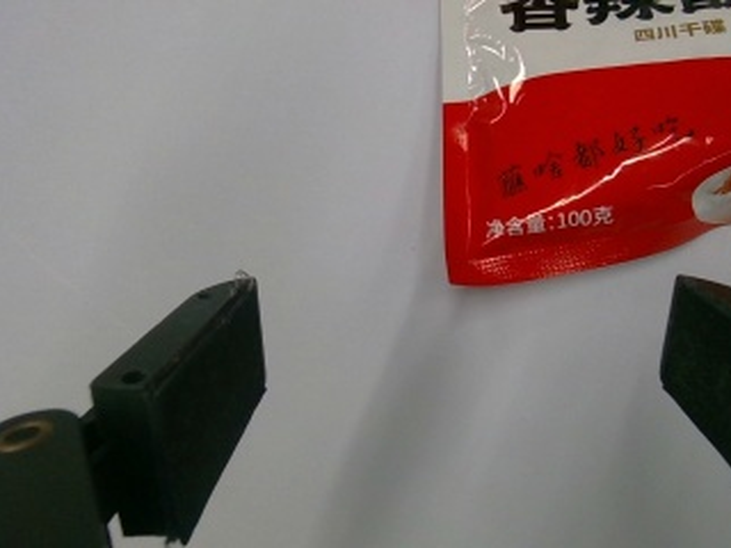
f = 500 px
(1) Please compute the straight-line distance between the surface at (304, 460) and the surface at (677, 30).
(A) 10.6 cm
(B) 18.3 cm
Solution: B
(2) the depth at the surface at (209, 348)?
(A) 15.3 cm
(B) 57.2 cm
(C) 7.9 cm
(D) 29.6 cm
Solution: C
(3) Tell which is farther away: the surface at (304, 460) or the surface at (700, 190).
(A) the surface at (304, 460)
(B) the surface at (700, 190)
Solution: A
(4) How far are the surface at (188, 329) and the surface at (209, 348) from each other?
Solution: 0.4 cm
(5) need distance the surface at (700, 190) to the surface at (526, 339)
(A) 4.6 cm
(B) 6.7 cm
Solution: B
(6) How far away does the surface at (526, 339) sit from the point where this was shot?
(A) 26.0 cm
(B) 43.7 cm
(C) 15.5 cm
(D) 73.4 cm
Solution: C
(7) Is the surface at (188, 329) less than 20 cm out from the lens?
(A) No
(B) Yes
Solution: B
